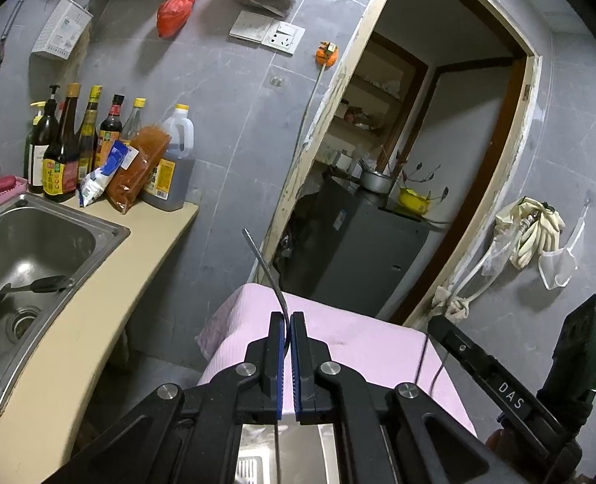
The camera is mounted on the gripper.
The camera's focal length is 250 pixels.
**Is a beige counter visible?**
yes

